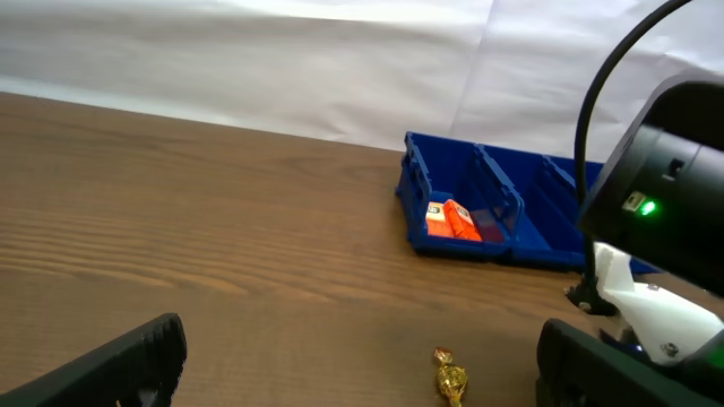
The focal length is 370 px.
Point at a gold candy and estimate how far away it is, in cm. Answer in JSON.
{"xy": [450, 373], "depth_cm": 26.9}
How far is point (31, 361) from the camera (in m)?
0.238
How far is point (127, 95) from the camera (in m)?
0.566
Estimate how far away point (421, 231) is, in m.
0.383
